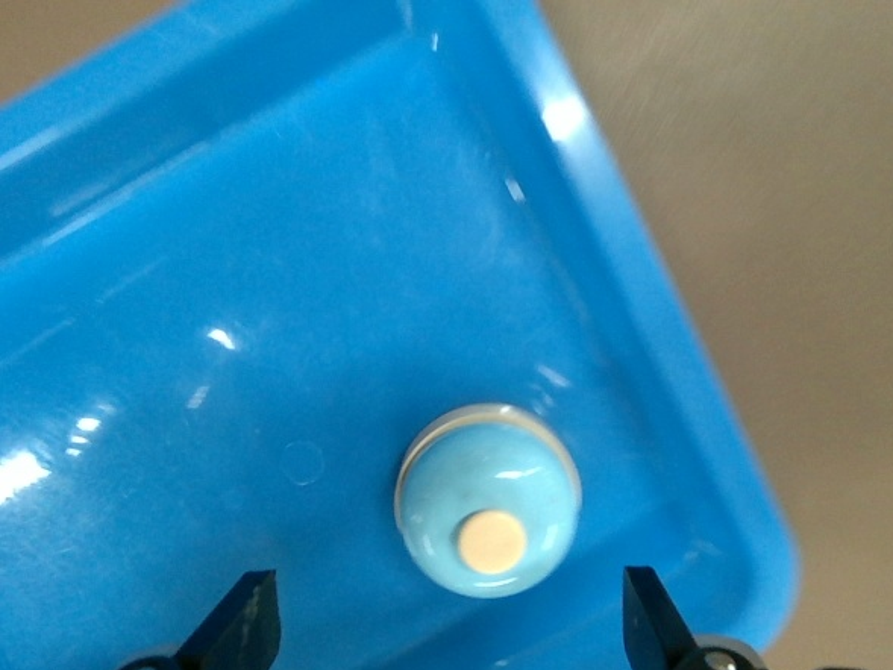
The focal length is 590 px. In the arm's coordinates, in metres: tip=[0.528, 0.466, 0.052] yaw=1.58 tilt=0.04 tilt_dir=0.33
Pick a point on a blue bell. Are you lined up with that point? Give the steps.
Blue bell: at (485, 520)
Going straight down, the gripper lands at: (452, 552)
Gap right in the image ~ 0.010 m
Gap up in the image ~ 0.011 m
Image right, in the arm's axes = (cos(yaw), sin(yaw)) = (cos(1.58), sin(1.58)) = (-0.009, 1.000)
Image up, in the arm's axes = (-sin(yaw), cos(yaw)) = (-1.000, -0.009)
Move = gap right * image right + gap up * image up = 0.010 * (-0.009, 1.000) + 0.011 * (-1.000, -0.009) = (-0.011, 0.010) m
Target = tip + move = (0.528, 0.466) + (-0.011, 0.010) = (0.517, 0.476) m
Distance to move = sqrt((-0.011)**2 + 0.010**2) = 0.015 m
Lined up (within 0.02 m)? 0.015 < 0.02, so yes
